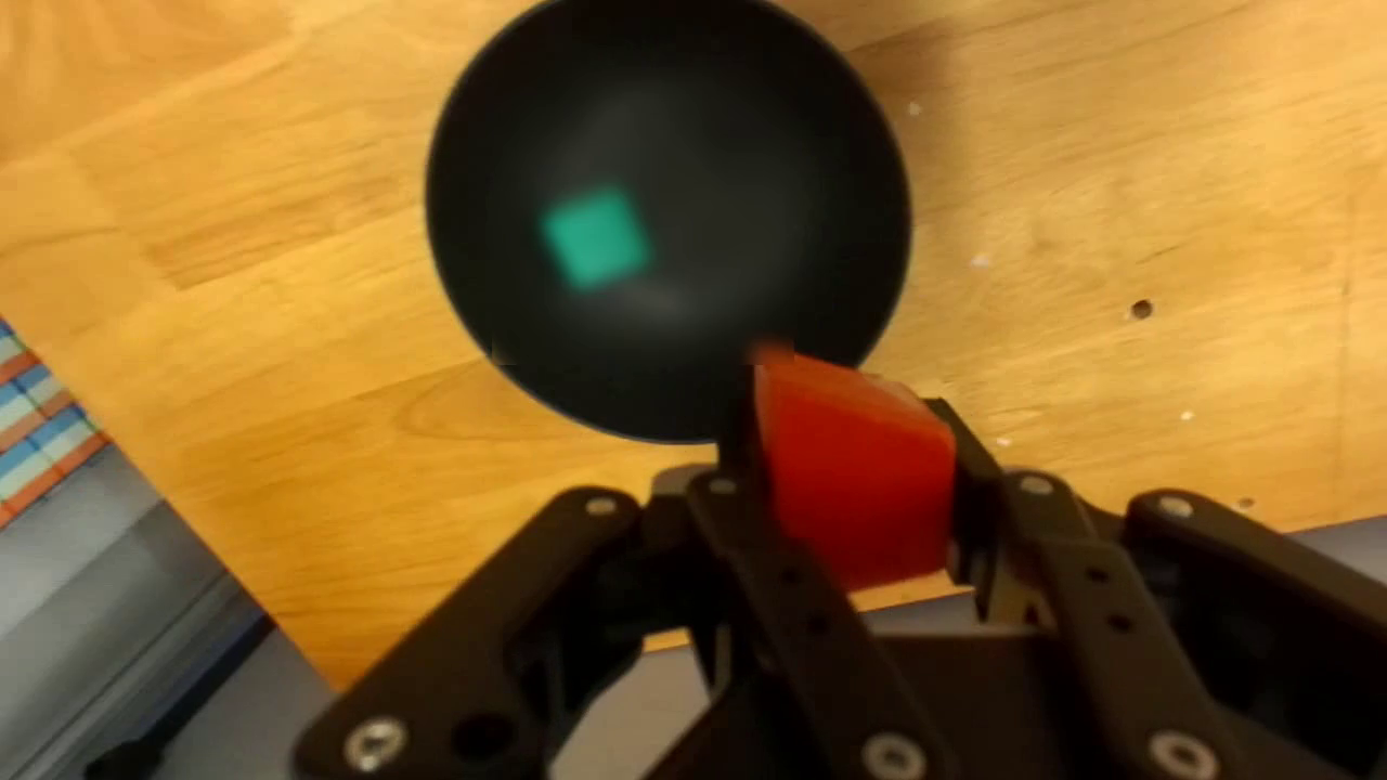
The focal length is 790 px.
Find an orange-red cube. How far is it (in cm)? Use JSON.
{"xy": [868, 486], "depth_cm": 13.4}
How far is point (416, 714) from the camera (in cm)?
8.0
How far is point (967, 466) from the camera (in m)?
0.138
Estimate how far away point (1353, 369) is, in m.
0.351
